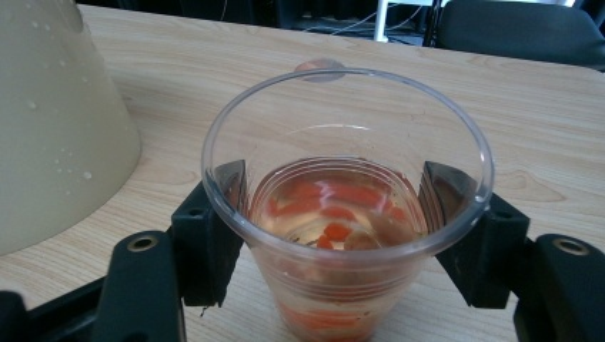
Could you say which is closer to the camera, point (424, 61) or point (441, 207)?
point (441, 207)

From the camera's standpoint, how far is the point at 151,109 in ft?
0.862

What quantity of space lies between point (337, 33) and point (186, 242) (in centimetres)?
196.4

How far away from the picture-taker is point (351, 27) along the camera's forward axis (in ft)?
6.147

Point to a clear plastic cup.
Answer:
(343, 128)

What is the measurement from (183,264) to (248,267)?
0.086 metres

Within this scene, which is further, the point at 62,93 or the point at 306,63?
the point at 306,63

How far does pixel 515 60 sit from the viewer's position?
0.300 meters

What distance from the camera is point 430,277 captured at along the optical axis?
0.486ft

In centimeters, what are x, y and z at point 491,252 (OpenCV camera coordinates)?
(4.4, 1.9, 7.1)

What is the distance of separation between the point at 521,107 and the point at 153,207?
0.911 ft

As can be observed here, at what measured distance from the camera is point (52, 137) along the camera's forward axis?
0.151 meters

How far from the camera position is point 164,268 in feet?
0.195

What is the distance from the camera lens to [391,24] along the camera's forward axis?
1.817 metres

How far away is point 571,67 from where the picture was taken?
285mm

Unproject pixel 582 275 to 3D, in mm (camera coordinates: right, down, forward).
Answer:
(51, 19, 56)

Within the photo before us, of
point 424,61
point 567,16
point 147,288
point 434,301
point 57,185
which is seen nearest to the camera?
point 147,288

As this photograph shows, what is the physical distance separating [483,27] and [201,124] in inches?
32.06
